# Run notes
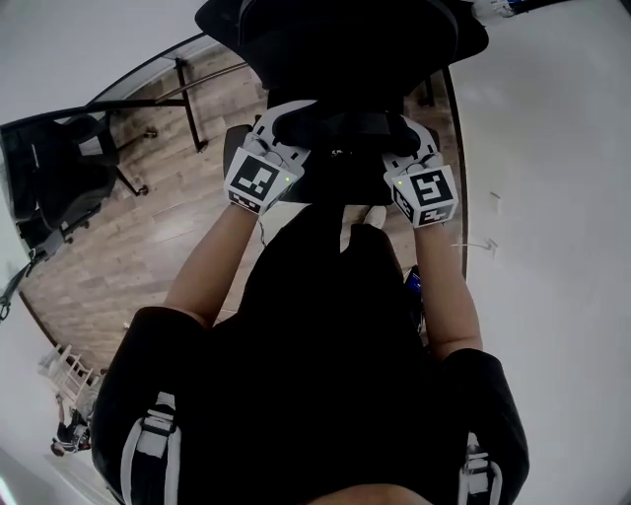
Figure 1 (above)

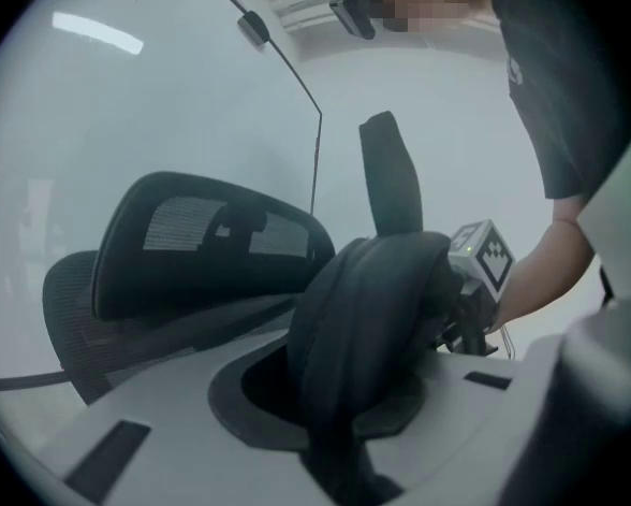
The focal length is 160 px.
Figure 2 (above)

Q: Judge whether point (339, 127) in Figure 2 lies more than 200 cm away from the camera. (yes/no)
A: no
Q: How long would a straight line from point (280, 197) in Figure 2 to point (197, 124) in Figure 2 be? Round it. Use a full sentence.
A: The direct distance between point (280, 197) in Figure 2 and point (197, 124) in Figure 2 works out to 30 cm.
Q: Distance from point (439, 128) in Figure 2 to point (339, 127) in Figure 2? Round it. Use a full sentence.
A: Measured in 3D, the distance from point (339, 127) in Figure 2 to point (439, 128) in Figure 2 is 59 cm.
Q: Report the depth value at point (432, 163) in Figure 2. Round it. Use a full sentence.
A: Along the camera's viewing axis, point (432, 163) in Figure 2 is 68 cm out.
